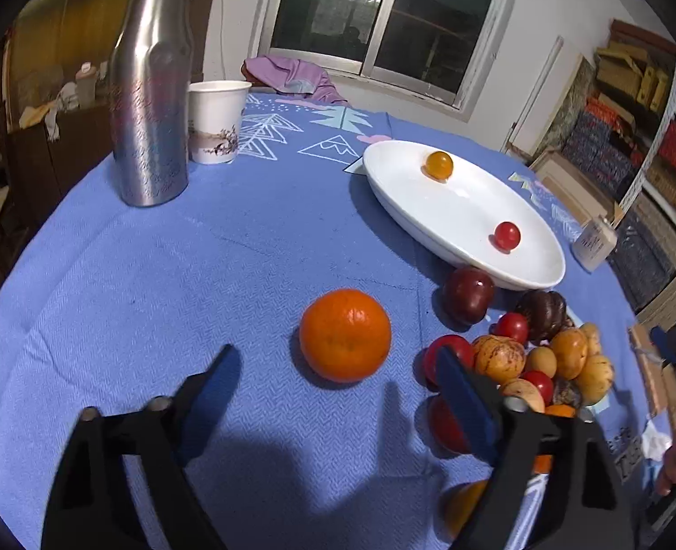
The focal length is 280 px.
For the point at (385,72) and the point at (153,391), whose distance to the camera is larger? Answer in JSON.
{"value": "point at (385,72)"}
From the point at (462,124), how far is the point at (153,391) in mm? A rough figure will do. Answer in JSON.
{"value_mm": 1606}
Can you see whether the point at (345,80) or the point at (407,398) is farther from the camera? Answer in JSON.
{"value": "point at (345,80)"}
nearer the camera? the point at (554,313) or the point at (462,124)
Answer in JSON.
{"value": "point at (554,313)"}
How far from the point at (345,80) is the point at (407,398) in mm? A rough figure will do. Answer in JSON.
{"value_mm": 1389}
Tell me the distance between the camera and the point at (380,51). Measure in mm. A rough figure will do. Answer in JSON.
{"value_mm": 1041}
How distant is the point at (380,51) from the point at (554,313) in mm? A rough figure will do. Answer in JSON.
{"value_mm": 1450}
